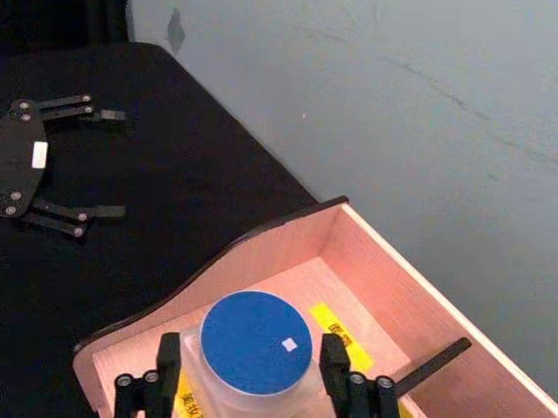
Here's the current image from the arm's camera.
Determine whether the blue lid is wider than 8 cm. no
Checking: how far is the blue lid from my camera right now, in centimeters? 18.1 cm
